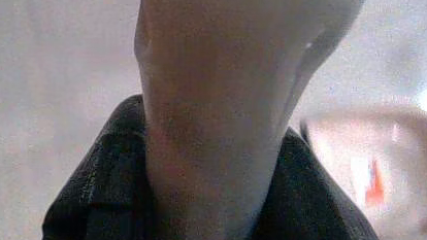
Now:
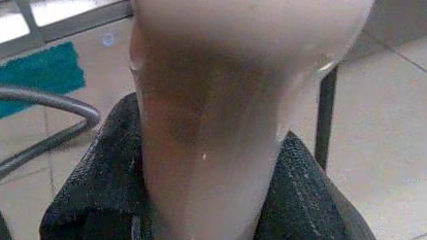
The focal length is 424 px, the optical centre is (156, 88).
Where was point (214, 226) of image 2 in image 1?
moved
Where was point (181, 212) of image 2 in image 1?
on the gripper
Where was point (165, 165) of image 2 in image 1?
on the gripper
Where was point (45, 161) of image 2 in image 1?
out of view
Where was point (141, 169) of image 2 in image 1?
on the gripper
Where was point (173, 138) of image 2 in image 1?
on the gripper
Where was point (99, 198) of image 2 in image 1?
on the gripper
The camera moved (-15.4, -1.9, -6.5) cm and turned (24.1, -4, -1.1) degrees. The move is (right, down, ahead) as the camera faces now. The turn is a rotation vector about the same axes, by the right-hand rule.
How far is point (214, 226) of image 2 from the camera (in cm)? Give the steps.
Match in image 1: it moved, so can't triangulate
Estimated depth ≈ 6.3 cm
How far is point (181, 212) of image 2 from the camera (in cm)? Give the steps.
Match in image 1: it moves with the camera, so can't triangulate
Estimated depth ≈ 6.3 cm
